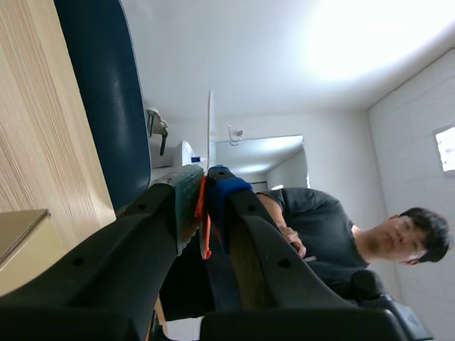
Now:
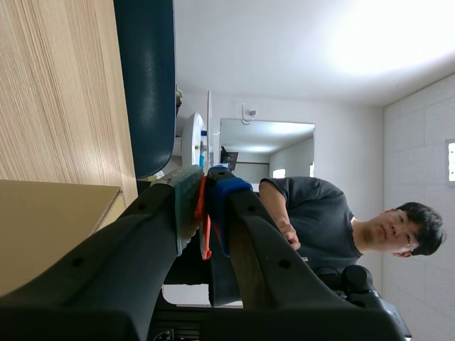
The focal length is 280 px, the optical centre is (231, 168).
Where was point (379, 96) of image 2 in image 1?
[360, 100]
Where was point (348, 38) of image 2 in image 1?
[319, 48]
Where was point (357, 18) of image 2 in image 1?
[324, 28]
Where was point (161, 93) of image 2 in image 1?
[129, 119]
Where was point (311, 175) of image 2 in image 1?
[308, 186]
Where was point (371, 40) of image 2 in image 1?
[341, 46]
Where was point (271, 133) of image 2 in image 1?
[263, 151]
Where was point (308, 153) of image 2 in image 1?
[302, 166]
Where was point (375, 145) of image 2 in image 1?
[366, 148]
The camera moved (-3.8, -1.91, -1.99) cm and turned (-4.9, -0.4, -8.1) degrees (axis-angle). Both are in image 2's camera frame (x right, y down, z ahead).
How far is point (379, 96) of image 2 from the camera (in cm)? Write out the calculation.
Same point in image 1: (360, 100)
Lens distortion: small
Without the rotation = (360, 100) rotated by (4.9, 0.4, 8.1) degrees = (375, 94)
Parallax in x = 375 - 379 = -4 px, too small to triangulate
Estimated depth ≈ 252.5 cm
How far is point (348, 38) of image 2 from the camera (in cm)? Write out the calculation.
Same point in image 1: (319, 48)
Lens distortion: small
Without the rotation = (319, 48) rotated by (4.9, 0.4, 8.1) degrees = (343, 33)
Parallax in x = 343 - 348 = -5 px, too small to triangulate
Estimated depth ≈ 164.5 cm
